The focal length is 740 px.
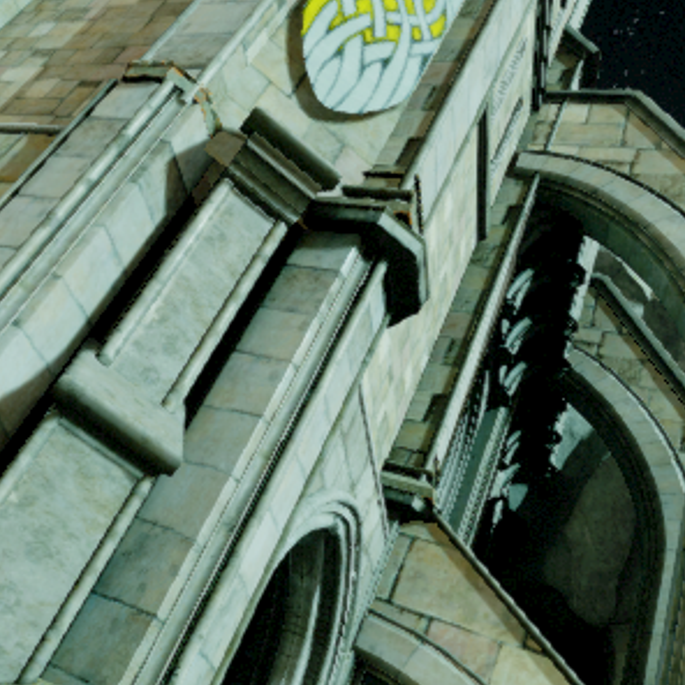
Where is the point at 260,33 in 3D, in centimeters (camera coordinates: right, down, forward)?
(-76, -262, 655)

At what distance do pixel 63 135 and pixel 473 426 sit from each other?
10533mm

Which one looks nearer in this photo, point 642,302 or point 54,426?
point 54,426

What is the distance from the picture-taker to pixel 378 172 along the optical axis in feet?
22.0

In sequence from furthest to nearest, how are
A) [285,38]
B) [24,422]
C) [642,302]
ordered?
1. [642,302]
2. [285,38]
3. [24,422]

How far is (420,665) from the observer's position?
7.80 metres

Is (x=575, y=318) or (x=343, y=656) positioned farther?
(x=575, y=318)

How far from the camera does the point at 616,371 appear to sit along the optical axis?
611 inches

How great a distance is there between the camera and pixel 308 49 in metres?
6.75

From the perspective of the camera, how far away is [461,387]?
1057 cm

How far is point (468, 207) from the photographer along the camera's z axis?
11.3m

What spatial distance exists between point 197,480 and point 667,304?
885cm

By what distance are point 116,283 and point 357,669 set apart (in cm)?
519

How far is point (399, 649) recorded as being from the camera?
794cm

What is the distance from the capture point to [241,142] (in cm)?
608

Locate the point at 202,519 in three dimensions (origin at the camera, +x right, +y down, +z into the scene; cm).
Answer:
(-87, 109, 436)

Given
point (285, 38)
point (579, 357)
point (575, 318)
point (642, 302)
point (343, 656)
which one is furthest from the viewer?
point (642, 302)

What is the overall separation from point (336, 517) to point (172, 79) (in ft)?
13.2

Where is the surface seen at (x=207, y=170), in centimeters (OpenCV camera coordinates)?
(-111, -135, 592)

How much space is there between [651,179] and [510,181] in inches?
80.0

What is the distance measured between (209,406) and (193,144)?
208 cm

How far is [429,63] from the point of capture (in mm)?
7883

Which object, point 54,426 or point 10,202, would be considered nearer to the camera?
point 54,426
